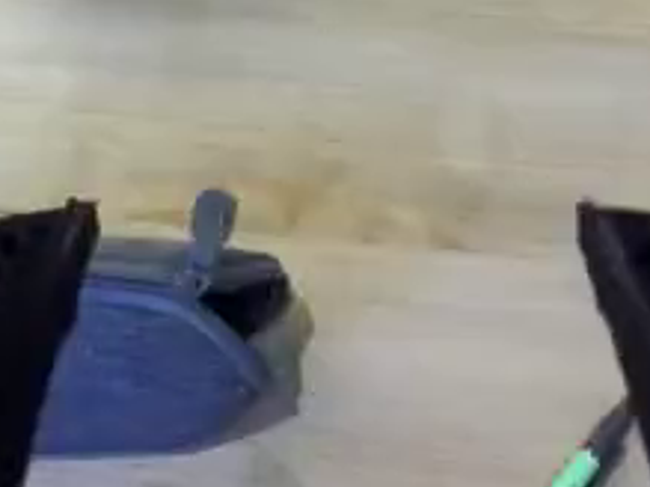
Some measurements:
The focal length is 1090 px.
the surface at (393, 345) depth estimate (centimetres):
48.7
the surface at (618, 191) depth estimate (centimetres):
51.7
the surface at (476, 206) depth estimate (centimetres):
51.9
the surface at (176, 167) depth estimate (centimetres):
54.2
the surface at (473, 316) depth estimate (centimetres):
49.1
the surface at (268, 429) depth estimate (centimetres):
47.3
